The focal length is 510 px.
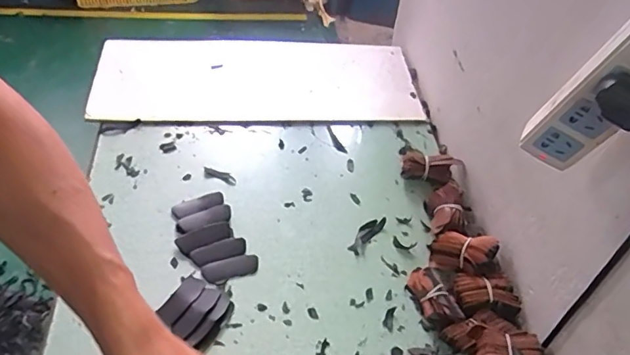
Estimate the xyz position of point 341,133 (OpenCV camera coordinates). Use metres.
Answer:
(0.043, -0.071, 0.815)

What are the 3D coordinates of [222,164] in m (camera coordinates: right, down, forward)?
(-0.137, -0.020, 0.748)

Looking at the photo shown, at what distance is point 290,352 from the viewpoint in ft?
1.89

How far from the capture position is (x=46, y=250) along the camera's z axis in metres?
0.34

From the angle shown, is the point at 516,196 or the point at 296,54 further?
the point at 296,54

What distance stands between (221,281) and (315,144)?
27.3cm

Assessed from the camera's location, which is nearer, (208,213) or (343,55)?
(208,213)

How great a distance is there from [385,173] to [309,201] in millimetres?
132

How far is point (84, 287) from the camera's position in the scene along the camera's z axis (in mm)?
332

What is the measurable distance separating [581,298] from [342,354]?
0.26 meters

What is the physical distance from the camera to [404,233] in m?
0.71

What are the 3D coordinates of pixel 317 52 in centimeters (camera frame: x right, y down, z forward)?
(0.5, -23.0, 92.8)

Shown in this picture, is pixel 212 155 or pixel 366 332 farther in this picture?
pixel 212 155

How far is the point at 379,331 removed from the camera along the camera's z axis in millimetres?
603

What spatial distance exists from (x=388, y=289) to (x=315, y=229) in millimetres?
130

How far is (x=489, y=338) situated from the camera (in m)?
0.55

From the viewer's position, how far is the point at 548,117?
0.44 meters

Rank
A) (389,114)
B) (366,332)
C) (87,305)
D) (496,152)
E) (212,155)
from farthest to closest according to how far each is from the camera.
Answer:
(389,114) > (212,155) > (496,152) > (366,332) > (87,305)

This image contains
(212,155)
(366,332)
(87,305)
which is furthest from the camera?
(212,155)

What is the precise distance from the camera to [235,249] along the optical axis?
65.2 cm

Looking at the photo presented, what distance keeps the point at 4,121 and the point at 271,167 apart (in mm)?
442

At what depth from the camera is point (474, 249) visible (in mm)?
633

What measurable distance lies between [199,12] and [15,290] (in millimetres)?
1380
